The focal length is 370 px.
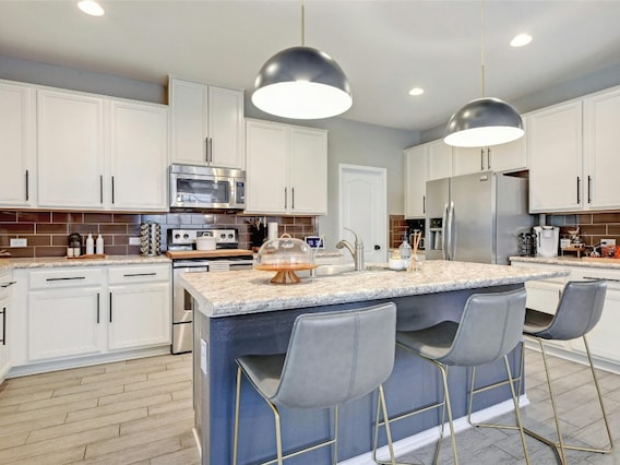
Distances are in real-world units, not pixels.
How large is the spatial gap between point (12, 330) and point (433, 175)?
4783 millimetres

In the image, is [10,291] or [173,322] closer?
[10,291]

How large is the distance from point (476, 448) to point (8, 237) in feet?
13.6

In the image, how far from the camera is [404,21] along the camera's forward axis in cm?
274

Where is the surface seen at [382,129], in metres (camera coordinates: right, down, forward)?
(1.08, -1.52, 5.40)

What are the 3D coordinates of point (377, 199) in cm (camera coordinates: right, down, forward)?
(100, -49, 542)

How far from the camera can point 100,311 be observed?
327 cm

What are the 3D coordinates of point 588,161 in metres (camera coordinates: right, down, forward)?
(2.55, -0.65, 3.27)

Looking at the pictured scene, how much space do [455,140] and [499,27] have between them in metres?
1.10

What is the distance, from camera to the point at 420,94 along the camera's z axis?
13.7ft

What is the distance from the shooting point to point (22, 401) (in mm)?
2624

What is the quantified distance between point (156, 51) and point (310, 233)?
2616 mm

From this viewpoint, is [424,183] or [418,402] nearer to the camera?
[418,402]

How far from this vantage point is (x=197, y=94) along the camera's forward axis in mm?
3862

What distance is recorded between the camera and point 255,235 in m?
4.44

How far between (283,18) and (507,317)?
8.26 feet

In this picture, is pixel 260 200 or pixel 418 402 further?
pixel 260 200

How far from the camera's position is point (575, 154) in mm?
3374

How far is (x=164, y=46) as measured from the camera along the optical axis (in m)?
3.18

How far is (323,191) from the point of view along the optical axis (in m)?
4.58

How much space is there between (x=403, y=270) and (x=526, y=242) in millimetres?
2430

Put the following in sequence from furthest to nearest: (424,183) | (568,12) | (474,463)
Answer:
(424,183), (568,12), (474,463)

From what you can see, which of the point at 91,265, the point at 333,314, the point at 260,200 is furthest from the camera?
the point at 260,200
